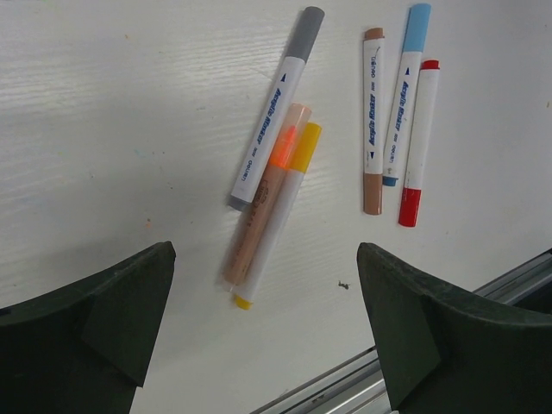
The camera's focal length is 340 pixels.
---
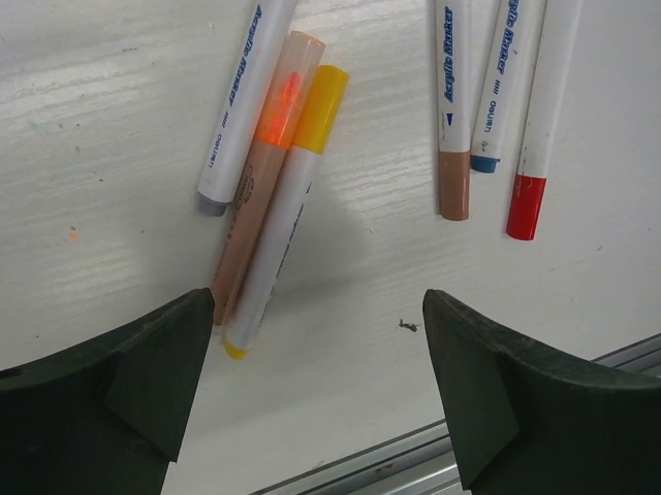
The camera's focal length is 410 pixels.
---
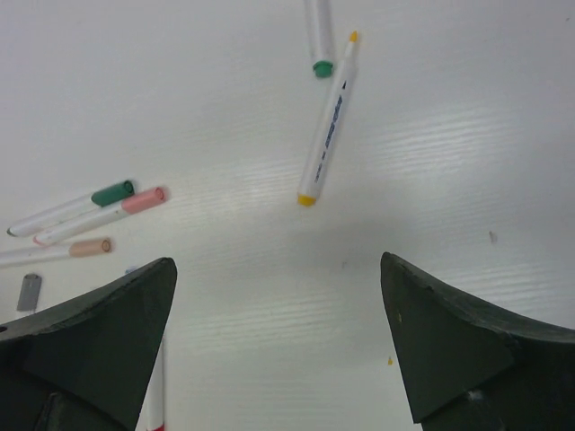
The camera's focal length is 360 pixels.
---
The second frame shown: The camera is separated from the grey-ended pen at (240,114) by 14 cm.
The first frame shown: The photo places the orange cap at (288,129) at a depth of 20 cm.
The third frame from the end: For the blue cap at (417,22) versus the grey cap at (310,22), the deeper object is the blue cap.
